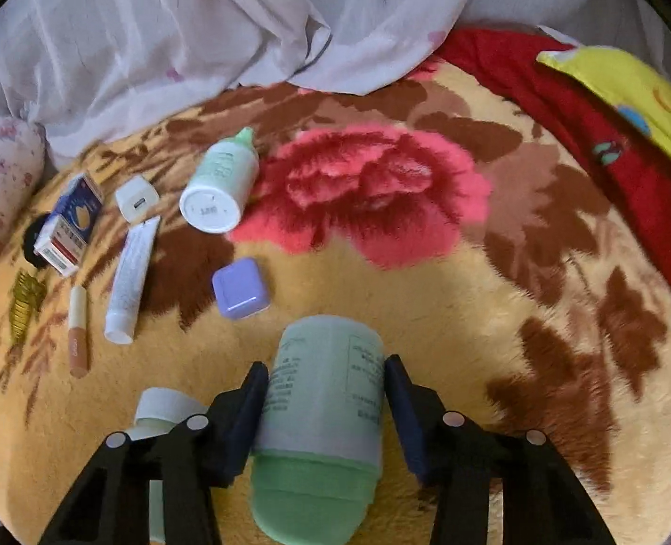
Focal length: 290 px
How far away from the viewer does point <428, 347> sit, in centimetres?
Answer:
About 13.6 centimetres.
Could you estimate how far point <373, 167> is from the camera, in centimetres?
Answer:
That's 21.9 centimetres.
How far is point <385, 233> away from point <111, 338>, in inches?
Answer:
Close to 8.1 inches.
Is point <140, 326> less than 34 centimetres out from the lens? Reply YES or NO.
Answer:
YES
